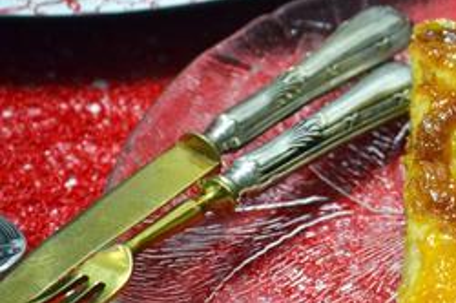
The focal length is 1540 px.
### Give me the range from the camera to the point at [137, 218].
The point at [137, 218] has a depth from the camera of 41.4 centimeters.

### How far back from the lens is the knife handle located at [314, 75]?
The knife handle located at [314, 75] is at a depth of 46.6 centimeters.

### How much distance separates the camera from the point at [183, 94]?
From the look of it, the point at [183, 94] is 46.6 centimeters from the camera.

